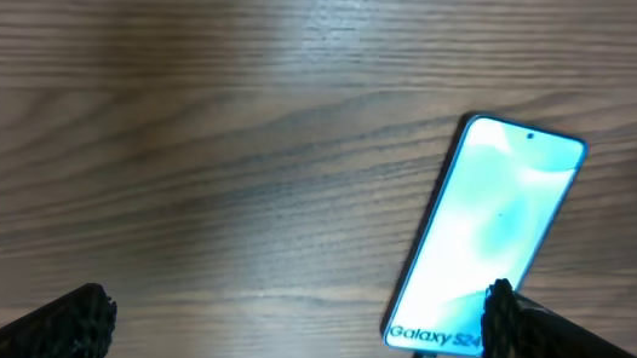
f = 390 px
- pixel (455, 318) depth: 25.9 cm
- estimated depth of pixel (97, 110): 18.9 cm
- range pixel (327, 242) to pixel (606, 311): 21.3 cm
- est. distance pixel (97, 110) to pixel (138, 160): 3.1 cm
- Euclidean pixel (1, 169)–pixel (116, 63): 8.3 cm
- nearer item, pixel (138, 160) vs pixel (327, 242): pixel (138, 160)
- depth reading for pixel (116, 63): 18.2 cm
